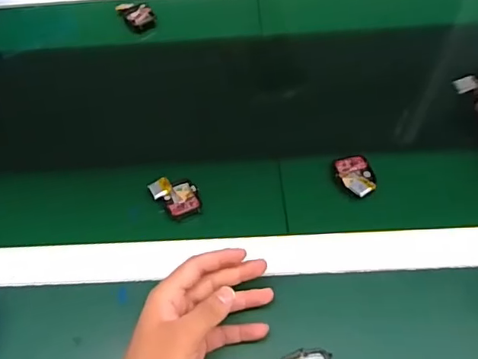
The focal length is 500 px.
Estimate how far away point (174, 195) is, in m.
0.522
